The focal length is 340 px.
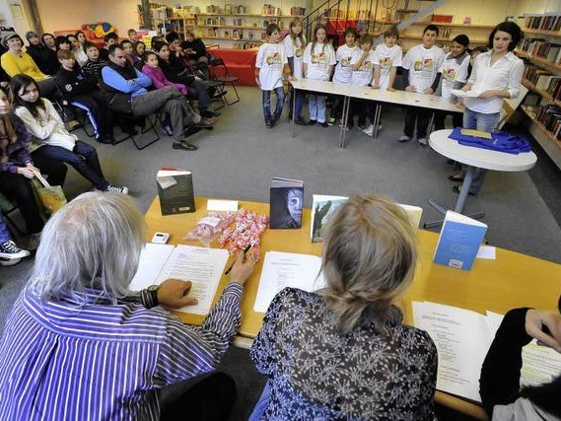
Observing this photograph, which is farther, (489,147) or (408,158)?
(408,158)

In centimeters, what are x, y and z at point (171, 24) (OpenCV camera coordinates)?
(-288, -490, 899)

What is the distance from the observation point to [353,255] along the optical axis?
2.67 ft

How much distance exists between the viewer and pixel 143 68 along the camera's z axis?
15.6 feet

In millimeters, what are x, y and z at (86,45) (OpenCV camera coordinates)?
(-2832, -2398, 4943)

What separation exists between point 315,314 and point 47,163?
9.70ft

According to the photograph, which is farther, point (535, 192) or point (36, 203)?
point (535, 192)

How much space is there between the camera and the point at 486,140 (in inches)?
105

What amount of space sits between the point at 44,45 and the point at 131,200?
6.67 metres

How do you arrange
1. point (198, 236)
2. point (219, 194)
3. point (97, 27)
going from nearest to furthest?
point (198, 236) < point (219, 194) < point (97, 27)

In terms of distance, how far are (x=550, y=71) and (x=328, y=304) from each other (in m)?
6.27

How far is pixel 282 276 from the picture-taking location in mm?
1365

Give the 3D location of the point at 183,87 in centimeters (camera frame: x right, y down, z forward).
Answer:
(-140, -179, 496)

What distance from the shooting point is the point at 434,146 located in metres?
2.73

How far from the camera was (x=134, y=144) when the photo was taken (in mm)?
4445

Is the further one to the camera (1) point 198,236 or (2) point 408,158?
(2) point 408,158

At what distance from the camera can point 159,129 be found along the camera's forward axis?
502 centimetres

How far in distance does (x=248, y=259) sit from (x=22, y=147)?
2.43m

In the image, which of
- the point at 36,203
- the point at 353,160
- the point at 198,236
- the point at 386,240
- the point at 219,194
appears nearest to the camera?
the point at 386,240

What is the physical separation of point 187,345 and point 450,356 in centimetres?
80

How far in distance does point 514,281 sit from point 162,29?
31.1ft

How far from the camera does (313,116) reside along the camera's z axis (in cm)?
551

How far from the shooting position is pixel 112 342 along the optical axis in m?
0.81
